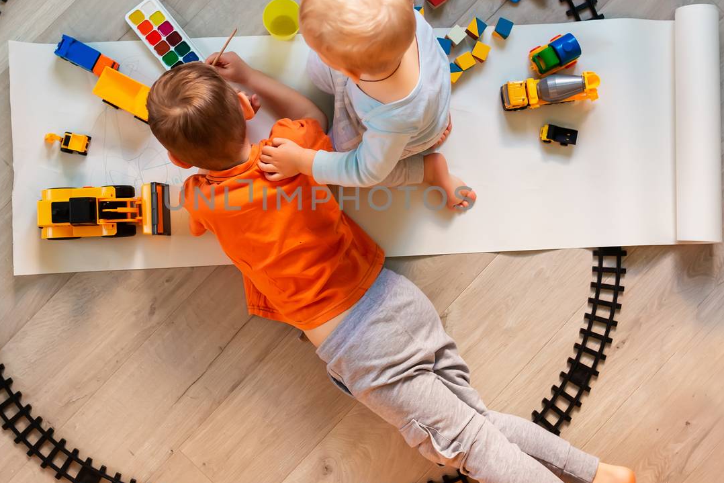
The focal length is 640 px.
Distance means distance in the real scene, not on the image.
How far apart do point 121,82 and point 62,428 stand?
1.97 feet

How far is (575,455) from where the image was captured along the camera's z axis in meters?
1.06

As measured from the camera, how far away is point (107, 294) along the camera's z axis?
109 cm

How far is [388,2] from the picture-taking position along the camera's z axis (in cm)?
70

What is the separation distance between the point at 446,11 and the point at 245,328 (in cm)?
65

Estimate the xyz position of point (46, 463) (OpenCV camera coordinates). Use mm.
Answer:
(-531, 373, 1074)

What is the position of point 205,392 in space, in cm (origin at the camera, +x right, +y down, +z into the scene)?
(-27, 26, 111)

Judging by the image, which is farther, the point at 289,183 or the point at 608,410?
the point at 608,410

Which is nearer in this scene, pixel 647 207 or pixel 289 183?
pixel 289 183

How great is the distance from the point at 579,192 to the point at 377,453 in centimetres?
57

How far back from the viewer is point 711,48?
1099 mm

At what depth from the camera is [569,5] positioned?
1105mm

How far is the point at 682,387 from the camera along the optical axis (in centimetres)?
117

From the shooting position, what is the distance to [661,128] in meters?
1.13

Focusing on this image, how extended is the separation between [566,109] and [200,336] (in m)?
0.74

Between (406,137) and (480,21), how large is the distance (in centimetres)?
36

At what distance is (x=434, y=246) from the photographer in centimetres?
112

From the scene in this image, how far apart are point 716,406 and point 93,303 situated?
1088 millimetres

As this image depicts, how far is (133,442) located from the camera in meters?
1.10

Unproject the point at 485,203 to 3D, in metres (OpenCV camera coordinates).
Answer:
(0.21, -0.07, 1.12)

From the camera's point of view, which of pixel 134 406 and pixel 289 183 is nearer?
pixel 289 183
